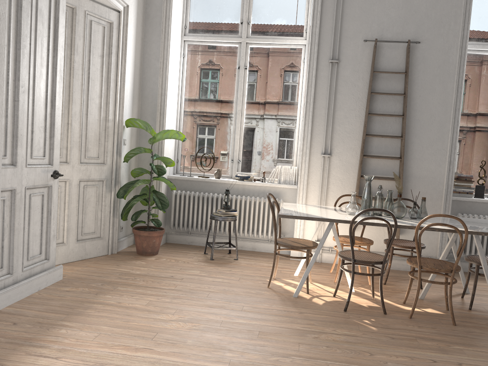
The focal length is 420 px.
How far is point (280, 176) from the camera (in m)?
5.74
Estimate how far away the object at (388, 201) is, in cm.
425.6
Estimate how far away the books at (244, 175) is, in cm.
578.5
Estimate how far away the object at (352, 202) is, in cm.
410.7
